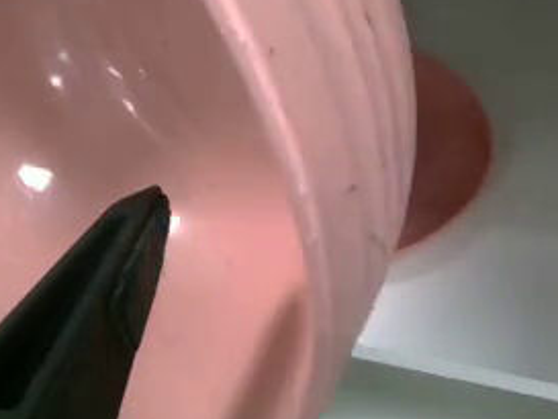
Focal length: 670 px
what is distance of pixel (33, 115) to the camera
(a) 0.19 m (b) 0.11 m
a
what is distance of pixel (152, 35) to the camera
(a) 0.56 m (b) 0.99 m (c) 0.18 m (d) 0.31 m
c
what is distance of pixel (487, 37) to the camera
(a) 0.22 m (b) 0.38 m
b
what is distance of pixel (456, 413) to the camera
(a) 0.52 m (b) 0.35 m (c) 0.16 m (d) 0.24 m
a
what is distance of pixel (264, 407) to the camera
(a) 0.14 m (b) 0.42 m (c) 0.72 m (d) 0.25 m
a
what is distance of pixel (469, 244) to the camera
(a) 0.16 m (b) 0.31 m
b
